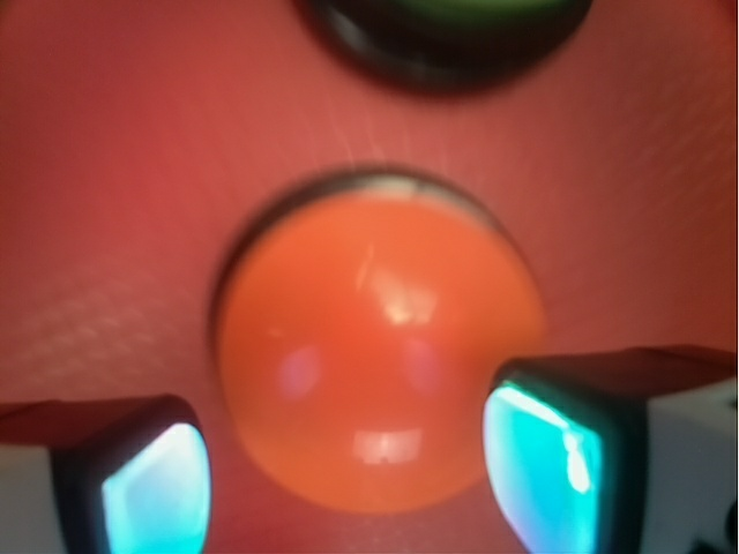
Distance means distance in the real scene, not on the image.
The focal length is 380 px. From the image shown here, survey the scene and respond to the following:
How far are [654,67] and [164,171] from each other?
0.502ft

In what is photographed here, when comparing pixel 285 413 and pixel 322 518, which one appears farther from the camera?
pixel 322 518

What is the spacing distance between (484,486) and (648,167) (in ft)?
0.372

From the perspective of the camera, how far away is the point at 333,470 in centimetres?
8.3

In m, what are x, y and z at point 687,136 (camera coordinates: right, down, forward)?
(0.109, -0.047, 0.112)

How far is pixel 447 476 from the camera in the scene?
8.4 centimetres

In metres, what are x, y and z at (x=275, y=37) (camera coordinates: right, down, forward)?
(-0.021, -0.069, 0.103)

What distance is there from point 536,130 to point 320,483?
111mm

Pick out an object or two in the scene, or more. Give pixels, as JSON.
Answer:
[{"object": "button", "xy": [377, 345]}]

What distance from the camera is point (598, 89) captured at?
109mm

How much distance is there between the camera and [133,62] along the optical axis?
10.2 cm

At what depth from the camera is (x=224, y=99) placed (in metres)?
0.104

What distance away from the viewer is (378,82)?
0.106 meters

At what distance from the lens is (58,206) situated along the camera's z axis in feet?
0.346

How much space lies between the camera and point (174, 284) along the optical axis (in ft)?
0.358

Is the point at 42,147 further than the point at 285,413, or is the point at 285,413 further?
the point at 42,147
